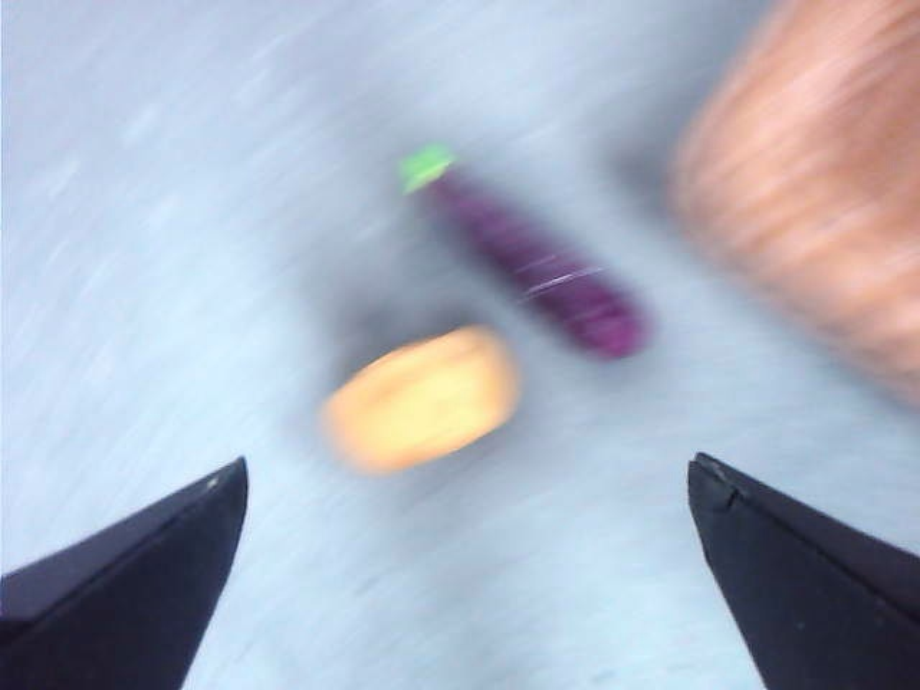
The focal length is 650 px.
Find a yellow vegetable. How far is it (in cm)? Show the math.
Position in the image: (433, 396)
Opposite edges: (401, 347), (442, 454)
Apparent size = √((442 - 401)² + (454 - 347)²) = 115 px
Actual size ≈ 5.7 cm
Depth = focal length × actual size / apparent size = 650 × 5.7 / 115 = 32.2 cm
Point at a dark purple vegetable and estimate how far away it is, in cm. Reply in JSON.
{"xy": [561, 283], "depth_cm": 32.3}
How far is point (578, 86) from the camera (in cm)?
39.1
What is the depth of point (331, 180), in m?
0.41
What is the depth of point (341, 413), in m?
0.32
